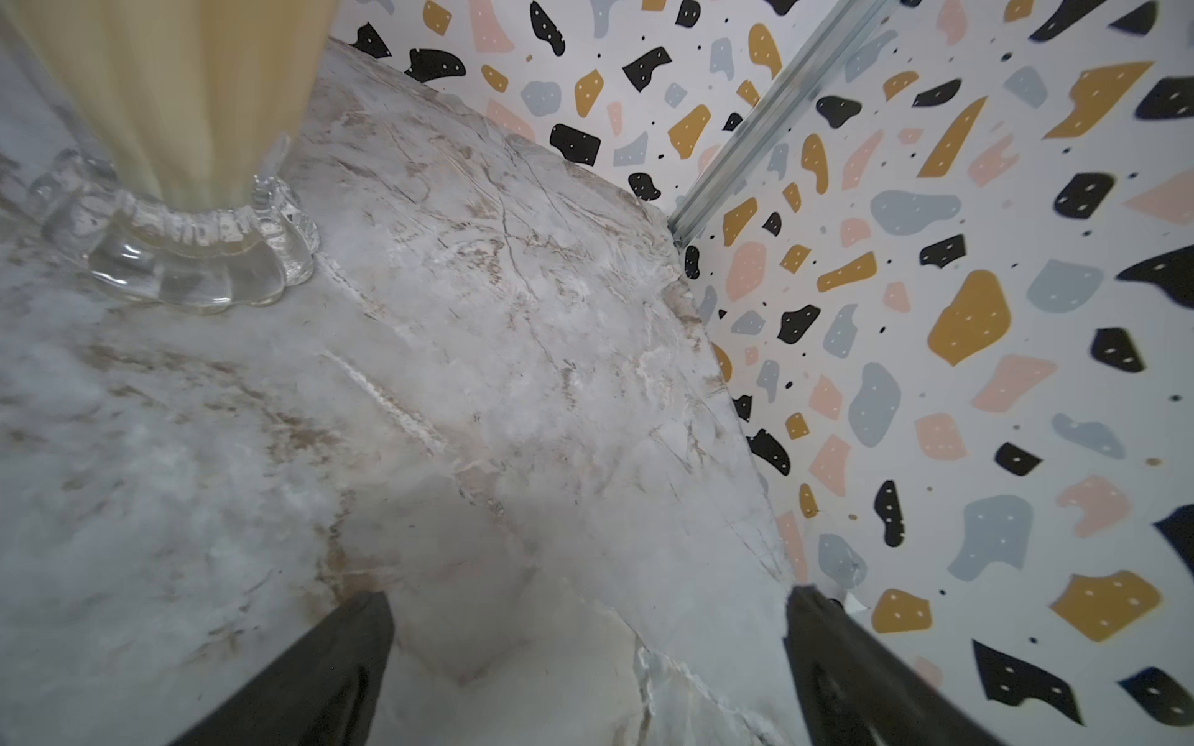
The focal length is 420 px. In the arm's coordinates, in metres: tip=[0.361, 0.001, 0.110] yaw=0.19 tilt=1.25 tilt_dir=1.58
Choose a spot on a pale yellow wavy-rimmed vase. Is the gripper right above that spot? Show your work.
Pale yellow wavy-rimmed vase: at (175, 97)
Going straight down, the gripper lands at: (461, 675)
Offset right in the image ~ -0.136 m
Offset up in the image ~ 0.105 m
Image right, in the arm's axes = (cos(yaw), sin(yaw)) = (cos(0.19), sin(0.19)) = (0.982, 0.189)
Image up, in the arm's axes = (-sin(yaw), cos(yaw)) = (-0.189, 0.982)
Move = offset right * image right + offset up * image up = -0.136 * (0.982, 0.189) + 0.105 * (-0.189, 0.982) = (-0.153, 0.077) m
New position = tip + move = (0.361, 0.001) + (-0.153, 0.077) = (0.208, 0.078) m
Length of the move = sqrt((-0.153)**2 + 0.077**2) = 0.171 m
Lined up (within 0.02 m)? 0.171 >= 0.02, so no
